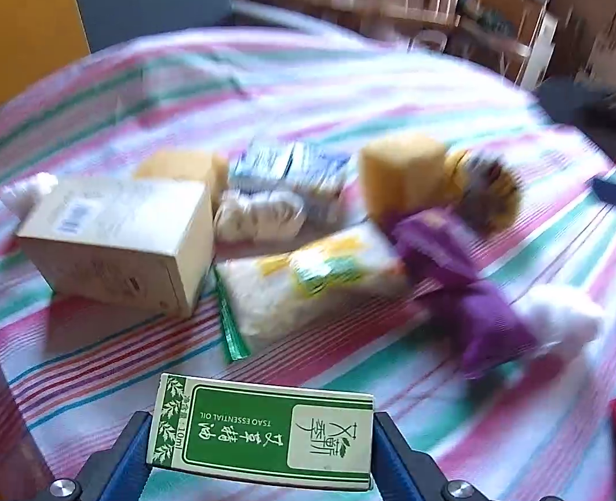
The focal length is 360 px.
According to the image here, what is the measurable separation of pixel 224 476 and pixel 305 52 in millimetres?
487

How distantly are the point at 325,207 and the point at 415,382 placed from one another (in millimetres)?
120

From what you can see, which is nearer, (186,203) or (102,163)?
(186,203)

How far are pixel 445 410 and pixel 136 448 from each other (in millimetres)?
147

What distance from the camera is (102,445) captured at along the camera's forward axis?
0.126 meters

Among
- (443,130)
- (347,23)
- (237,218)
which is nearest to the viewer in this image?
(237,218)

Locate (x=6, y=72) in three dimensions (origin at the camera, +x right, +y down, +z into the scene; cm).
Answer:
(-62.1, -44.4, 50.2)

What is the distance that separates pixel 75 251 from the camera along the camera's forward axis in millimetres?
149

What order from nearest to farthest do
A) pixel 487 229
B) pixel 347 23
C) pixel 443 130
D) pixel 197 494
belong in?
pixel 197 494 < pixel 487 229 < pixel 443 130 < pixel 347 23

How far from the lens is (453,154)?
260mm

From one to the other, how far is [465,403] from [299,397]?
0.113 meters

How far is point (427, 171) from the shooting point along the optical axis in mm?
222

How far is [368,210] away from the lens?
0.799 ft

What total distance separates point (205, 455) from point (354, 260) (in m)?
0.122

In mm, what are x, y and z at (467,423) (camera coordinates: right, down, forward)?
(86, 84, 156)

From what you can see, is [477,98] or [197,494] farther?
[477,98]

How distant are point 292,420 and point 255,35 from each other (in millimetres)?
469

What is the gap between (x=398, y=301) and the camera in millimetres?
203

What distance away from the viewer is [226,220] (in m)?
0.208

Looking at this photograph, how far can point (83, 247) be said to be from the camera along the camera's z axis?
0.146 m

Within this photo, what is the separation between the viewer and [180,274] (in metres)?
0.155

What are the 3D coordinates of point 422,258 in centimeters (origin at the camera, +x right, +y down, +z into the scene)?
(5.9, 0.2, 17.9)

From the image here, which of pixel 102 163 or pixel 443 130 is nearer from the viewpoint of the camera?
pixel 102 163
